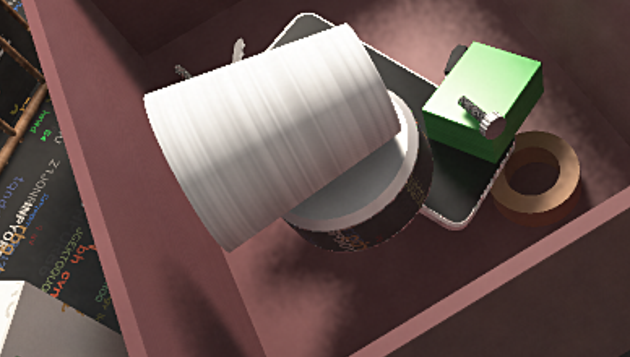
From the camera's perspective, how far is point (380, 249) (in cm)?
49.1

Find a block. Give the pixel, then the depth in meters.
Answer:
[491,93], 0.436 meters

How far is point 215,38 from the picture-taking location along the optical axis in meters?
0.622

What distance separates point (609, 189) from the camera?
1.503 feet

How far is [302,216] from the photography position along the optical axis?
39.6cm

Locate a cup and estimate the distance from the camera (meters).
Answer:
(271, 130), 0.346 meters

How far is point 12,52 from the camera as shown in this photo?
617mm

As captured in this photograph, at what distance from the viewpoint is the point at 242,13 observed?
62.4 cm

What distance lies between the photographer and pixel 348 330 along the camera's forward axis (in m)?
0.475

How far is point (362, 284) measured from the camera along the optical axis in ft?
1.590
